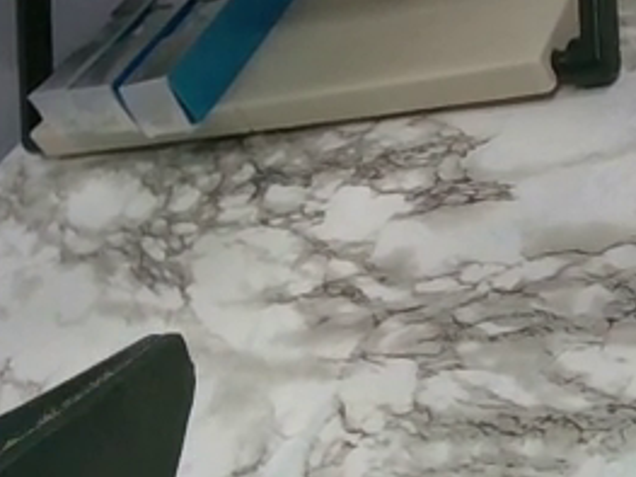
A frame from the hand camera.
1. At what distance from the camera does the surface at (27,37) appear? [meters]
0.82
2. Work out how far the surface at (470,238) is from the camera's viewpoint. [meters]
0.47
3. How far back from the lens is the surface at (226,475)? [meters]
0.45
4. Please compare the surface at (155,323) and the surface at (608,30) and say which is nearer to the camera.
surface at (608,30)
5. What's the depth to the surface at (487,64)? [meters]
0.52
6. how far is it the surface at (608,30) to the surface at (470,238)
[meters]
0.13
